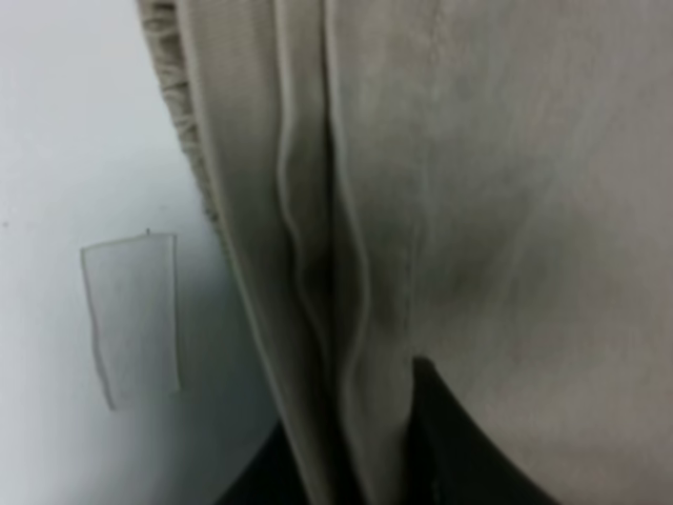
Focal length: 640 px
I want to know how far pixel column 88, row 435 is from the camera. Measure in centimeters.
10.3 cm
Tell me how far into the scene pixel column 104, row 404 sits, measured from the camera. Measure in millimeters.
105 mm
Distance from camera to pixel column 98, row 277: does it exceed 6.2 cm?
yes
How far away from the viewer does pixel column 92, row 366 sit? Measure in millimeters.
104 mm
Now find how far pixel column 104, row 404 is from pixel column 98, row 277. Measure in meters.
0.021 m
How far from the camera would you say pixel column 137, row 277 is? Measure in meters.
0.109 m
